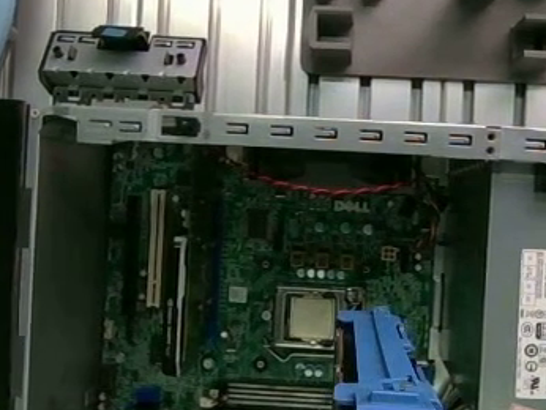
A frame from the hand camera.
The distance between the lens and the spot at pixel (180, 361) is 40.4 cm.
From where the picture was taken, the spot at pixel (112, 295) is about 48.0 cm away.
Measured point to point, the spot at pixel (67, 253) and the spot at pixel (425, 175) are 24.6 cm apart.
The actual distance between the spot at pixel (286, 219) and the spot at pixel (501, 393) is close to 20.7 cm.
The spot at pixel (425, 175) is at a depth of 44.8 cm.
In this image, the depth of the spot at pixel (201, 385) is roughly 47.1 cm.
